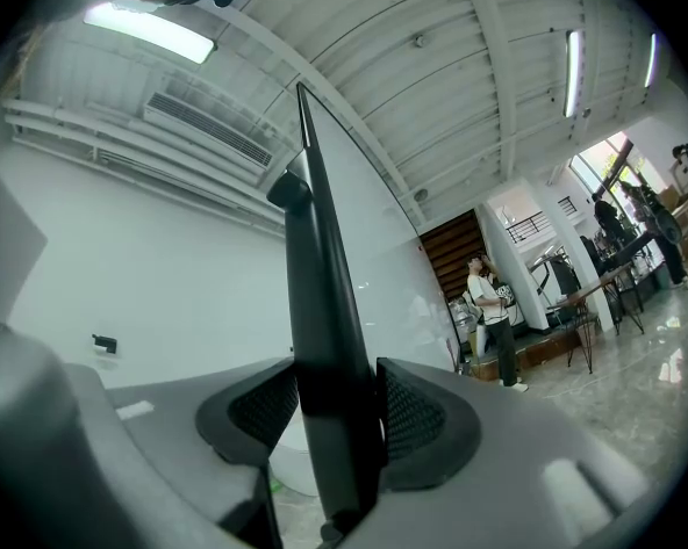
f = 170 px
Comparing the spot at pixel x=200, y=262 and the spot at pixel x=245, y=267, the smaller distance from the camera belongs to the spot at pixel x=200, y=262.
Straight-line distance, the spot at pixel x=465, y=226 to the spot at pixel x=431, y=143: 198 cm.
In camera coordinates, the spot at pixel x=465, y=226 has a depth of 297 cm.
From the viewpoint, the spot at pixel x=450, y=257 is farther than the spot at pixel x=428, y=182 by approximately 145 cm.
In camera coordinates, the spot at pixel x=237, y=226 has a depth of 180 cm.
